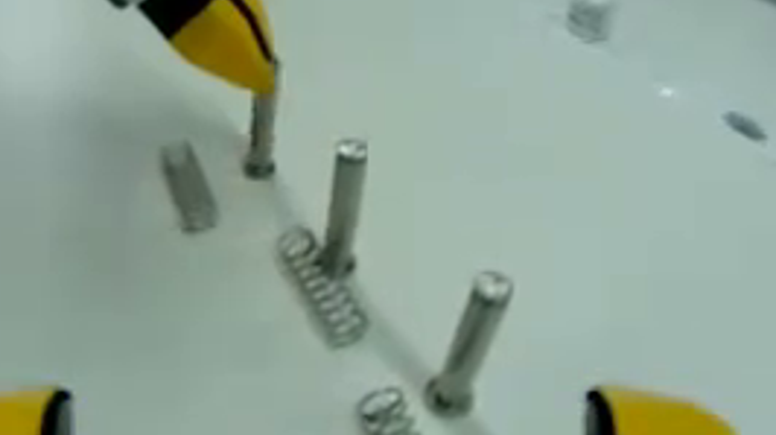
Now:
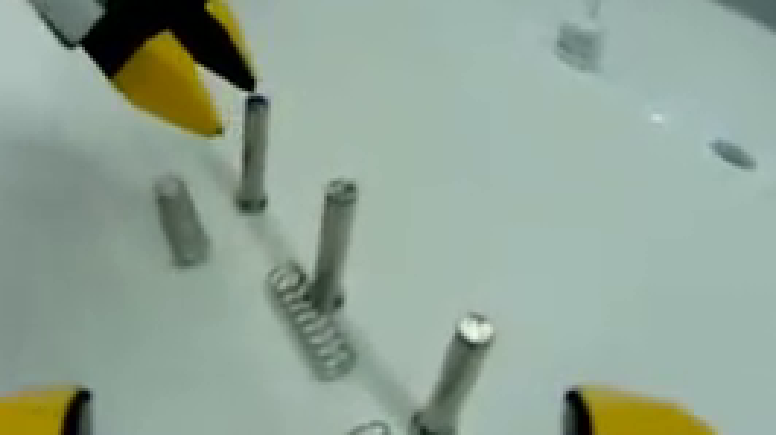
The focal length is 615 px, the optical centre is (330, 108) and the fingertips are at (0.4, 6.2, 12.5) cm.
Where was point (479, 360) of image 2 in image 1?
[495, 322]
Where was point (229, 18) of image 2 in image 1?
out of view
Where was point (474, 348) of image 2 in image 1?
[490, 307]
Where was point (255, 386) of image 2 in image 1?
[265, 354]
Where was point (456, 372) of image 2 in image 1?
[471, 335]
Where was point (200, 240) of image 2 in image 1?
[208, 208]
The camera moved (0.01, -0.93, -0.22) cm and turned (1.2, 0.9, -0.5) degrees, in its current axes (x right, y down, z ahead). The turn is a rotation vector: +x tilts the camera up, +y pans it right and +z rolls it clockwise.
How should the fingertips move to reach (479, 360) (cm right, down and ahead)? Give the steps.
Match in image 1: (495, 322)
Lens distortion: too large to triangulate
Estimated depth: about 17.1 cm
Right of the camera: about 4.5 cm
Down from the camera: about 7.6 cm
From the fingertips = (right, down, depth) - fingertips = (4.5, 7.6, 17.1) - (0.4, 6.2, 12.5) = (4.1, 1.4, 4.6) cm
Between the fingers? no
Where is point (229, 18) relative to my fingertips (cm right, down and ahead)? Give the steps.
Match in image 1: out of view, so can't triangulate
Estimated depth: about 29.4 cm
Right of the camera = (x - centre x) * depth / focal length = (229 - 330) * 29.4 / 615 = -4.8 cm
Down from the camera = (y - centre y) * depth / focal length = (18 - 108) * 29.4 / 615 = -4.3 cm
From the fingertips = (right, down, depth) - fingertips = (-4.8, -4.3, 29.4) - (0.4, 6.2, 12.5) = (-5.2, -10.5, 16.9) cm
Between the fingers? no
